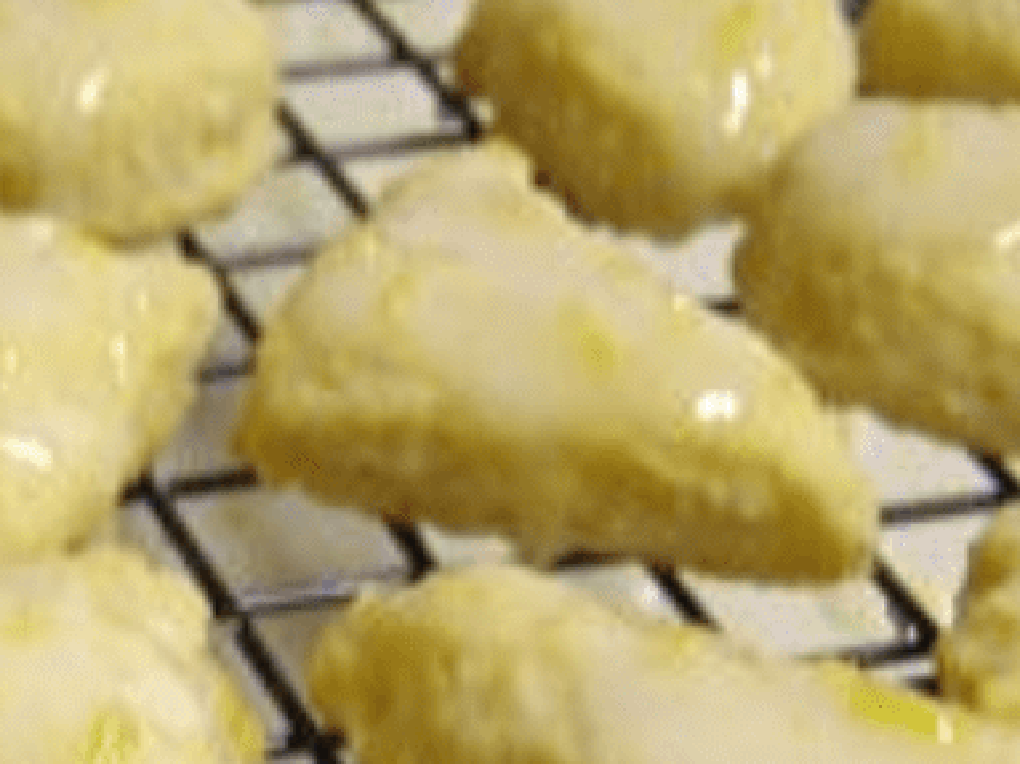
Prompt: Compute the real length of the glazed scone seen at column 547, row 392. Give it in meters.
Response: 0.062 meters.

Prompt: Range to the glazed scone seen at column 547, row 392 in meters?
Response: 0.514 meters.

